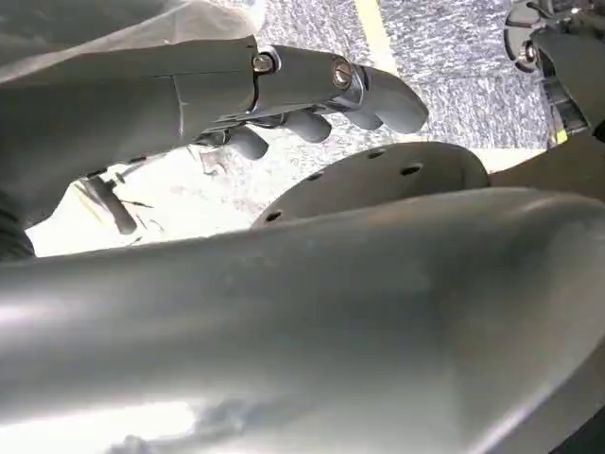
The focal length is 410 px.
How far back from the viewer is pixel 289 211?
0.188 m

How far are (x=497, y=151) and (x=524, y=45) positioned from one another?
240mm

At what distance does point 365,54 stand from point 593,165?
0.640 metres

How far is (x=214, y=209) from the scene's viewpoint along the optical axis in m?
1.282

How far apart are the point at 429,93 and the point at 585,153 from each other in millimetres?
563

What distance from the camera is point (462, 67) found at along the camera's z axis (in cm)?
66.8

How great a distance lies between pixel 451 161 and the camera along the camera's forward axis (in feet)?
0.548

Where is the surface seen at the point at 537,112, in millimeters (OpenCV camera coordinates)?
(372, -182, 636)

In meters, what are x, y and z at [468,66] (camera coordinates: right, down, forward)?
(0.273, -0.264, 0.662)

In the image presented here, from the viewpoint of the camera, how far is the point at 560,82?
1.074ft

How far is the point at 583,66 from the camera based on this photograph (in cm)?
32.9

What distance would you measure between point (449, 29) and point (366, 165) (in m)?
0.572

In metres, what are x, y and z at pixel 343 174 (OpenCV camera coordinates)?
(0.020, -0.025, 0.193)

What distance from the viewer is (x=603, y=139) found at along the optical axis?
0.753 feet

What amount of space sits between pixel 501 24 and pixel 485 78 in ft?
0.286

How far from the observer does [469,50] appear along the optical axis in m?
0.643

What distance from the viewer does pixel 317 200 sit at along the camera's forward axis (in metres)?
0.183
